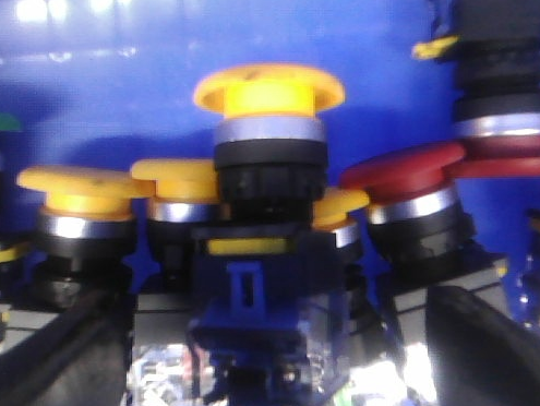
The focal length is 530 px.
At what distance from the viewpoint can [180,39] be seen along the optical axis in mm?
179

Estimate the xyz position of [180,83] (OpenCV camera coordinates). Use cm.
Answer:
(-3.0, -4.0, 17.9)

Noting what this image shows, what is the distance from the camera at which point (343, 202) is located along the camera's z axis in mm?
154

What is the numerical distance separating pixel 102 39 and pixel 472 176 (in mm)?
125

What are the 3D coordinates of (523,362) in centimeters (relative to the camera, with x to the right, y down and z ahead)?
(3.7, 2.4, 8.0)

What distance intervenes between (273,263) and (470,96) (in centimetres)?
8.4

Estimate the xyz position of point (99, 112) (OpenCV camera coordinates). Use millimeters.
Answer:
(-56, -30, 178)

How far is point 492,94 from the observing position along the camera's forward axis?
157 millimetres

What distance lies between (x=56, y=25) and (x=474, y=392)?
0.16m

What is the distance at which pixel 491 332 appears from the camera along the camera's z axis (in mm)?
88

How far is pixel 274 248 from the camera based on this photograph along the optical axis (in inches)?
4.86

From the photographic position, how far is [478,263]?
159mm

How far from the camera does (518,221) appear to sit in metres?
0.18

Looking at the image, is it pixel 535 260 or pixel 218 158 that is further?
pixel 535 260

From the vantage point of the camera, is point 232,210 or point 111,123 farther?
point 111,123

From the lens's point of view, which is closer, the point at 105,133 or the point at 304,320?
the point at 304,320

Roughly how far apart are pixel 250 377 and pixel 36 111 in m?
0.12

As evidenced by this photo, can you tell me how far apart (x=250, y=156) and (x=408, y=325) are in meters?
0.07

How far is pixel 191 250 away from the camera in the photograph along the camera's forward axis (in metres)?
0.15

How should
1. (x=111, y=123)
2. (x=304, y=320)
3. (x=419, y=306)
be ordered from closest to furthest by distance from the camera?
(x=304, y=320), (x=419, y=306), (x=111, y=123)

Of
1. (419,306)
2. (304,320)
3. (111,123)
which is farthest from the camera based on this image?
(111,123)

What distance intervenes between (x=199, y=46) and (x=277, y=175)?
71 mm

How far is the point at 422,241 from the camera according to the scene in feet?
0.52
